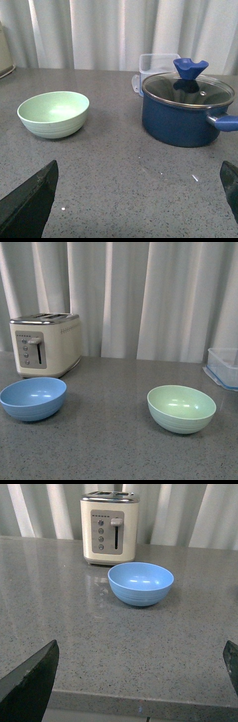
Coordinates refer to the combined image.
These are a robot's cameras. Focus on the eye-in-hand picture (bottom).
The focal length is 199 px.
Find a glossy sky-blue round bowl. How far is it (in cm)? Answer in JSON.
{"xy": [141, 583], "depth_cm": 46.6}
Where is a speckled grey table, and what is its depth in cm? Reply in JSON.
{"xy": [37, 608], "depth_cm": 38.4}
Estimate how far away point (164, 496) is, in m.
0.696
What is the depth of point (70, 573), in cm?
53.1
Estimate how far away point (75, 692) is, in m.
0.238
